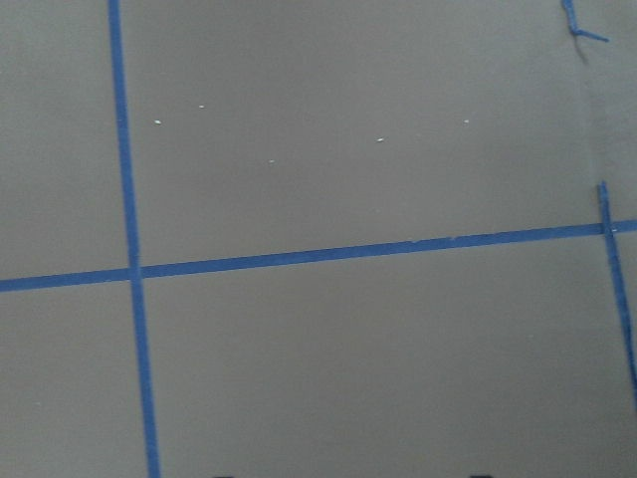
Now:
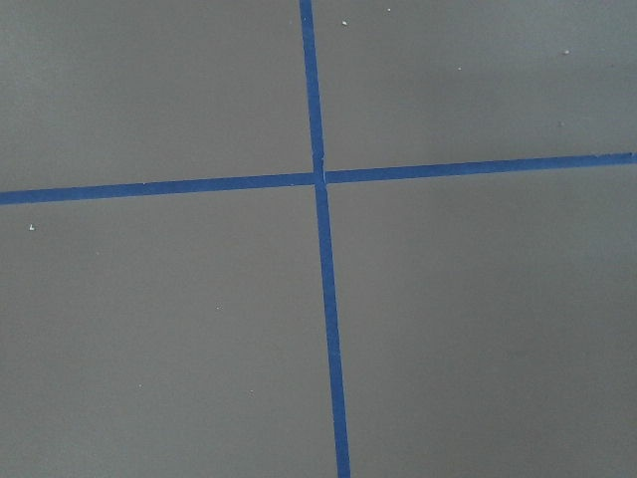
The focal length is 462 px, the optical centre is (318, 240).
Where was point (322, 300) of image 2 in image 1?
[136, 393]
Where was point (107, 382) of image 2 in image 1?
out of view
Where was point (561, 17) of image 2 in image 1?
[376, 104]
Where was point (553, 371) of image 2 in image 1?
[370, 462]
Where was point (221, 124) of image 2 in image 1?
[40, 225]
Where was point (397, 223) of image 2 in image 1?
[210, 315]
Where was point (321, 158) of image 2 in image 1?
[137, 255]
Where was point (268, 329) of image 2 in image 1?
[83, 422]
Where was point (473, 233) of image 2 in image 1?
[286, 323]
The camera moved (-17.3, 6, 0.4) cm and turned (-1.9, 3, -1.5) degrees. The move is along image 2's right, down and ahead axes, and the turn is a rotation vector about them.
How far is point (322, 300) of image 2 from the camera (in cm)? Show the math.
Same point in image 1: (136, 393)
Lens distortion: small
Corrected for the turn = (136, 393) rotated by (1.9, -3, 1.5) degrees = (106, 374)
Disparity in x = 106 - 322 = -216 px
Pixels from centre = 106 - 318 = -212 px
Depth = (focal length * move right - pixels from centre * move ahead) / disparity = (462 * (-17.3) - (-212) * 0.4) / (-216) = (-7992.6 - (-84.8)) / (-216) = -7907.8 / (-216) = 36.6 cm
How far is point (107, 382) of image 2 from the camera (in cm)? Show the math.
Same point in image 1: out of view, so can't triangulate
Estimated depth ≈ 35.0 cm
